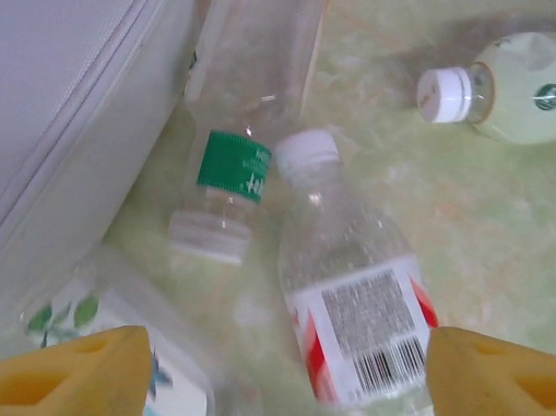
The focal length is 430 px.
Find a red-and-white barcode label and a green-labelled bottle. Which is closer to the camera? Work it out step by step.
Red-and-white barcode label: at (354, 308), depth: about 17.6 cm
Green-labelled bottle: at (226, 171), depth: about 19.9 cm
Comparison: 17.6 < 19.9
Closer to the camera: red-and-white barcode label
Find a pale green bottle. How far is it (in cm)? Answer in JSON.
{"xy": [551, 84], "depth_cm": 21.7}
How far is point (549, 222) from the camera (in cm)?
26.1
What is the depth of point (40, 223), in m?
0.161
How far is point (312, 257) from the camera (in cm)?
18.9
